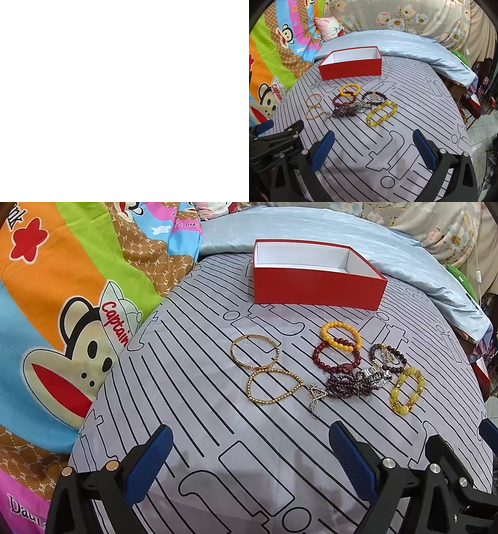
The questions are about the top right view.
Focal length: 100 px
Q: So how far is the charm @ [374, 97] from the metal watch @ [362, 107], in centimeters? Leave out the unit.
A: 5.0
Q: So how far is the spot at [361, 52] from the spot at [306, 39], in centimeters? Leave out the unit.
A: 54.0
Q: So how far is the spot at [448, 96] from the spot at [440, 35], in centimeters? Leave out the unit.
A: 112.4
Q: So how far is the spot at [377, 106] from the spot at [428, 118], in centimeters? Leave out the unit.
A: 13.2
Q: which is deeper the spot at [428, 118] or the charm @ [374, 97]
A: charm @ [374, 97]
Q: Compare the depth of the spot at [306, 39] and the metal watch @ [362, 107]. Which is farther?
A: spot at [306, 39]
Q: The spot at [377, 106] and the spot at [361, 52]: which is further from the camera?
A: spot at [361, 52]
